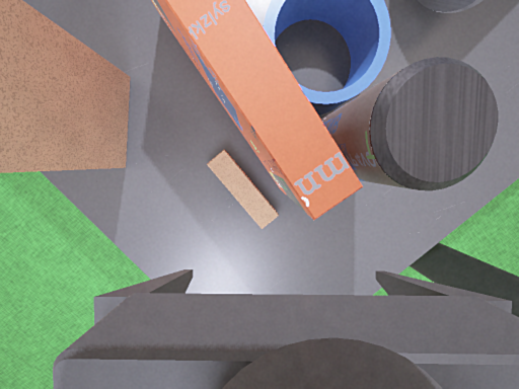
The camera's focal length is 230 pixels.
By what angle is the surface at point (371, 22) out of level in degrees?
90°
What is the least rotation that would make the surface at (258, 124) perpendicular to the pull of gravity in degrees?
1°
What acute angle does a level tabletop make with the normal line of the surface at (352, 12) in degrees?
0°
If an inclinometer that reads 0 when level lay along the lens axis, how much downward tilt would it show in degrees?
82°
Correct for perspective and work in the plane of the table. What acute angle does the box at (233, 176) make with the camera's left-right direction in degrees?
51°
